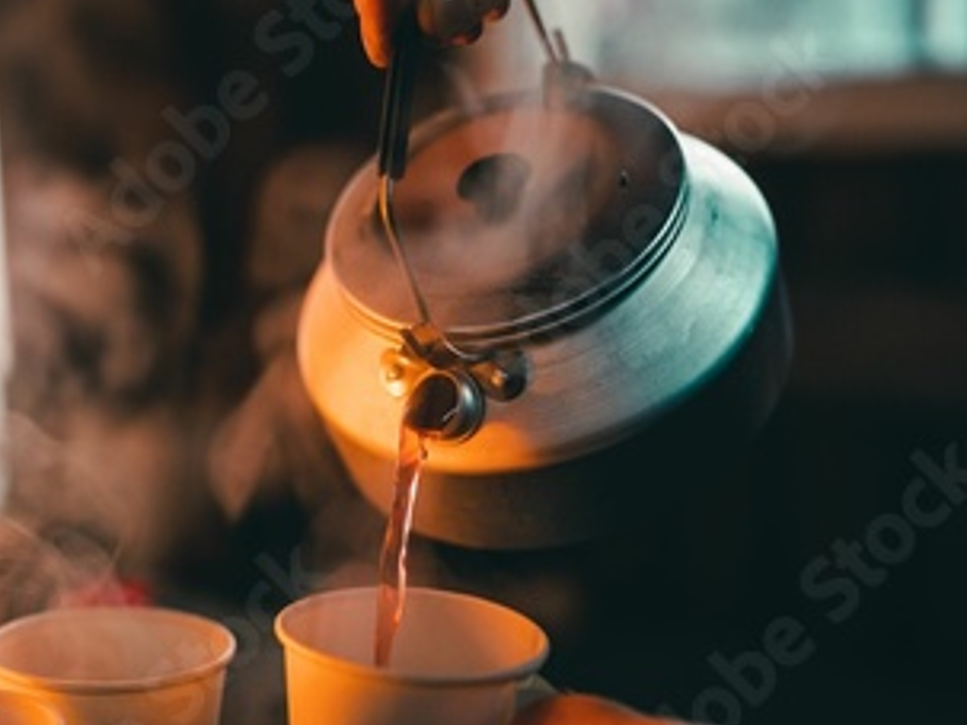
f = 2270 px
The scene depth at the point at (754,324) is 680 mm.
Judging by eye, the cup rim near (413,675) is 611 mm from the camera.
Taking depth into account, the cup rim near (413,675) and the kettle lid near (515,215) are 147 mm apart.
The kettle lid has a depth from the camera of 670 mm.
Relative to the camera, the metal kettle sits at a depth of 639 mm.
